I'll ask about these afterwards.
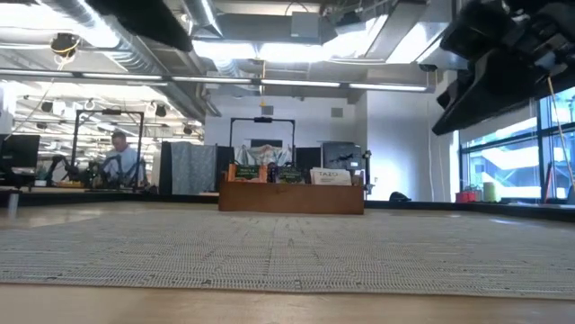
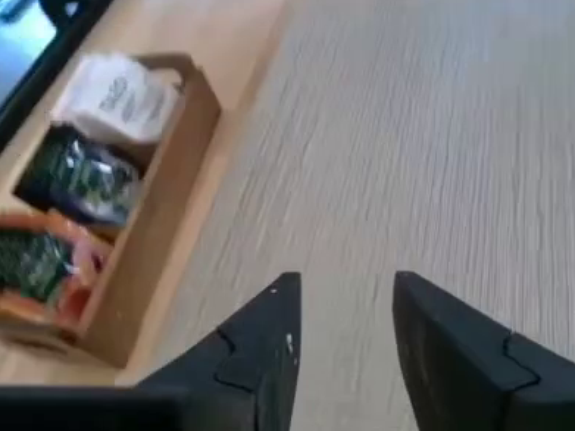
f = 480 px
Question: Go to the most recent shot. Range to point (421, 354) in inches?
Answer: Roughly 3.4 in

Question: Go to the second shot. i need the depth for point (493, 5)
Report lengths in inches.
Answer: Roughly 16.7 in

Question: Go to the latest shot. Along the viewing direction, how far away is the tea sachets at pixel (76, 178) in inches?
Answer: Roughly 13.3 in

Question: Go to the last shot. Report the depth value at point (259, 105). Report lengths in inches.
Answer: Roughly 17.1 in

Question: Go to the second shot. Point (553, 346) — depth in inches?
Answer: Roughly 9.9 in

